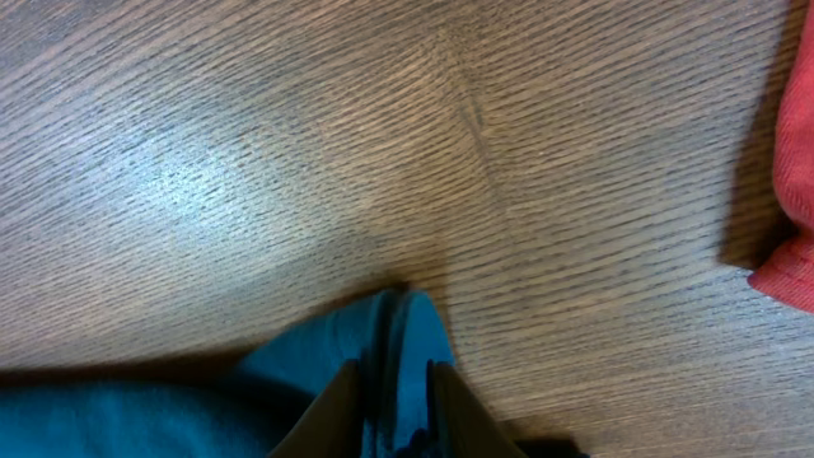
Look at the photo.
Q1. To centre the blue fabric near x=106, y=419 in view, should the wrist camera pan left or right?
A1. Left.

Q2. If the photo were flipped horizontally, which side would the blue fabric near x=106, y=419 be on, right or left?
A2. Right.

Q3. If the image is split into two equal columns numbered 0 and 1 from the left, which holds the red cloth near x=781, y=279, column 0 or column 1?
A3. Column 1.

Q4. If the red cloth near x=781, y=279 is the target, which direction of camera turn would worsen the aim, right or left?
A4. Left.

